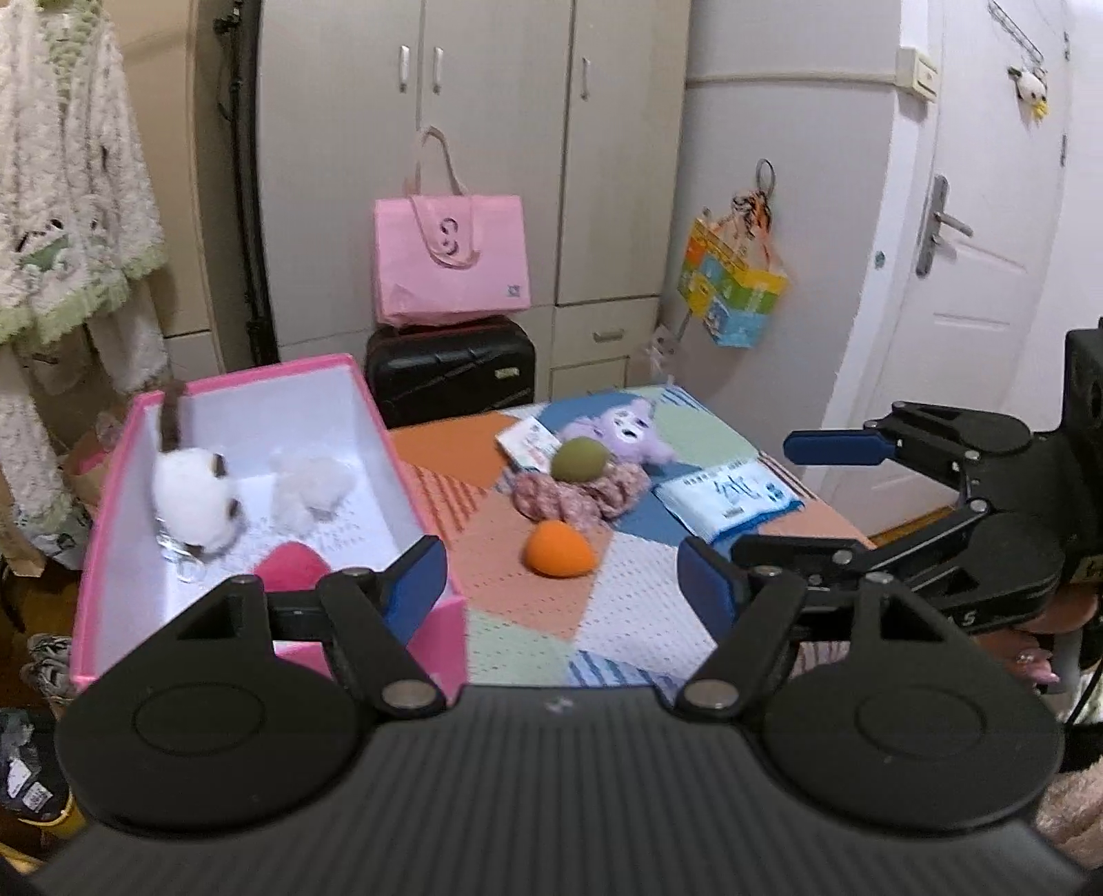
Depth to the purple plush toy at (626, 431), please. Reply in plain English.
Close to 483 millimeters.
Depth to the olive-green ball at (580, 462), please. Reply in plain English.
Close to 414 millimeters.
Depth to the orange teardrop sponge at (557, 552), please. Reply in plain English.
Close to 357 millimeters.
Depth to the pink box at (311, 406), please. Reply in plain English.
Close to 418 millimeters.
Find the real distance, not the image one, between the pink box at (311, 406) and the olive-green ball at (580, 462). Reply in plain English.
Looks like 239 millimeters.
Ignore everything else; how wide is the olive-green ball at (580, 462)? Reply in plain English.
Something like 41 millimeters.
Tell me how wide the orange teardrop sponge at (557, 552) is. Reply in plain English.
54 millimeters, roughly.
